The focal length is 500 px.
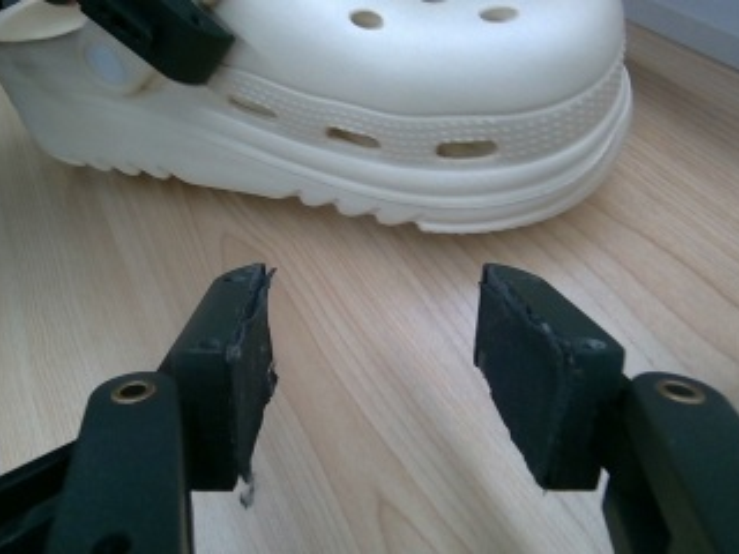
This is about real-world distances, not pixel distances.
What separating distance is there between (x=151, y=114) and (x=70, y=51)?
36mm

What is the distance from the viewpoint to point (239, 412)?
0.236 ft

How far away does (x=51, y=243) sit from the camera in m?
0.242

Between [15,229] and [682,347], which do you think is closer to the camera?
[682,347]

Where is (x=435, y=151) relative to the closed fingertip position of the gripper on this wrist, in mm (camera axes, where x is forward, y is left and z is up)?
(44, -19, 45)

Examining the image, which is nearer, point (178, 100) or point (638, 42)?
point (178, 100)

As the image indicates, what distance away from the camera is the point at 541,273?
0.182 meters

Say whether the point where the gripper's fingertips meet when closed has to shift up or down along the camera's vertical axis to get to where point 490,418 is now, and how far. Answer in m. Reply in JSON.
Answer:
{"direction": "down", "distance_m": 0.039}

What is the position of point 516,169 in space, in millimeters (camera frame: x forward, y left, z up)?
(160, -45, 34)

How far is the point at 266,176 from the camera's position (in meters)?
0.186

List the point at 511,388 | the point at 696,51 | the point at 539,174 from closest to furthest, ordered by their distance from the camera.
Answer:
the point at 511,388, the point at 539,174, the point at 696,51

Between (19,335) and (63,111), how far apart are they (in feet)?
0.340

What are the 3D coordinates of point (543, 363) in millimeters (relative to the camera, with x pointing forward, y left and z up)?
(80, -27, -13)

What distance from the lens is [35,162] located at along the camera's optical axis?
10.78 inches

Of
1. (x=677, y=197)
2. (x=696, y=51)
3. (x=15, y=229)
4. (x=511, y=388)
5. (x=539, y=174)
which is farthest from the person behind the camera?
(x=15, y=229)

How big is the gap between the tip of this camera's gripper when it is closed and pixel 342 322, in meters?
0.078

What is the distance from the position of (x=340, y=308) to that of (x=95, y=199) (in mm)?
151

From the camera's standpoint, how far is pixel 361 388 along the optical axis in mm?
176

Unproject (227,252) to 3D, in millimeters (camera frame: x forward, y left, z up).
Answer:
(216, 62, 11)

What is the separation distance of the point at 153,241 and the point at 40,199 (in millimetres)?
86

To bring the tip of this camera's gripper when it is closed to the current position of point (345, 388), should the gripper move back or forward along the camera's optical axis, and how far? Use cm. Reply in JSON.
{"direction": "forward", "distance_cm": 6.5}

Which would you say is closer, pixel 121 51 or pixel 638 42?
pixel 121 51

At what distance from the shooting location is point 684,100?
0.666 feet

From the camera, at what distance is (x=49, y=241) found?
243 mm

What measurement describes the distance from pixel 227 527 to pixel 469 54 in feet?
0.540

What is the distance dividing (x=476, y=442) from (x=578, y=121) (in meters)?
0.103

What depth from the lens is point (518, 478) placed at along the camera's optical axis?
15.4 centimetres
